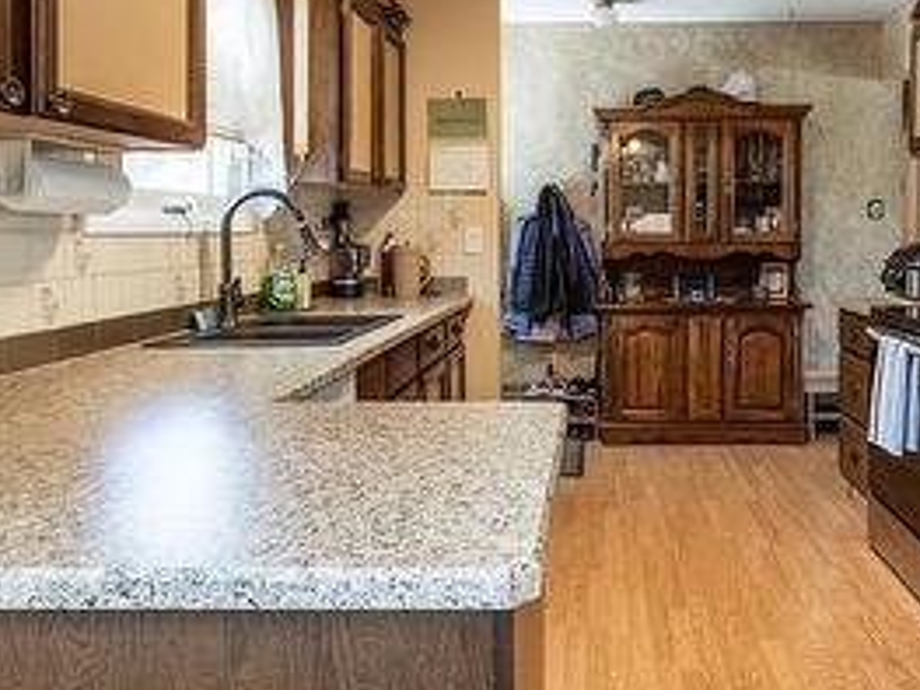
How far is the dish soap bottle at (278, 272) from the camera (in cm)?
285.4
